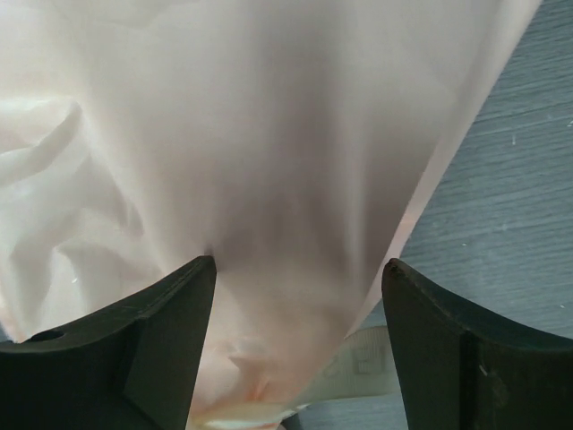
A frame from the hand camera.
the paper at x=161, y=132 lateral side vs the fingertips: left
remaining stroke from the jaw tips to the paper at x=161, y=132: 2.5 in
